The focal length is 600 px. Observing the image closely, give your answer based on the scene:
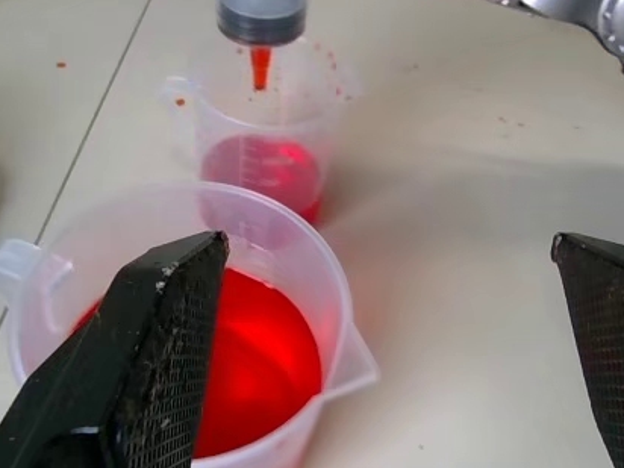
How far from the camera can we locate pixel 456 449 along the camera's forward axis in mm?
267

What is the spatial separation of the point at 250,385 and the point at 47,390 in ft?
0.631

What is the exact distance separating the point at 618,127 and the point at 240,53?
301mm

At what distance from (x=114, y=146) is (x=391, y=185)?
167 mm

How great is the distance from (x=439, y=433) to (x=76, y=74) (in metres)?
0.311

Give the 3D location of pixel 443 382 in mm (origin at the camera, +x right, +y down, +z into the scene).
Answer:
(62, 71, 286)

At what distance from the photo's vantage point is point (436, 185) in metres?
0.368

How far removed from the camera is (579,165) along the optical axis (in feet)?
1.309

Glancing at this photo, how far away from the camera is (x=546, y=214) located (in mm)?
364

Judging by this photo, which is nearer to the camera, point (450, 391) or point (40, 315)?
point (40, 315)

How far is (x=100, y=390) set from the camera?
0.062m

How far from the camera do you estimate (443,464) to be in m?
0.262

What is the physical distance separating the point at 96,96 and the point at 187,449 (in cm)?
34.2

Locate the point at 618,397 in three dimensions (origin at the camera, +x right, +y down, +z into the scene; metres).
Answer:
(0.042, 0.022, 0.081)

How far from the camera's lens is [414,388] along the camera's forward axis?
283 millimetres

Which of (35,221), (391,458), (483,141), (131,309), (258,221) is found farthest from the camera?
(483,141)

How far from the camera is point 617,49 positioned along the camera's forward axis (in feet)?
0.930

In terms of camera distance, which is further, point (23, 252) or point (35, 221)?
point (35, 221)

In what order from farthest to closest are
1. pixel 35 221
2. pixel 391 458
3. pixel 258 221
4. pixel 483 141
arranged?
pixel 483 141 > pixel 35 221 > pixel 391 458 > pixel 258 221

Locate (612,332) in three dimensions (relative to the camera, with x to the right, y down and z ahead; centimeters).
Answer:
(4.2, 1.4, 8.2)

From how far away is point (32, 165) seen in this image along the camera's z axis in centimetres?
33.5

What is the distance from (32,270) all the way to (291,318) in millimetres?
96

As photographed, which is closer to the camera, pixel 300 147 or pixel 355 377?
pixel 355 377
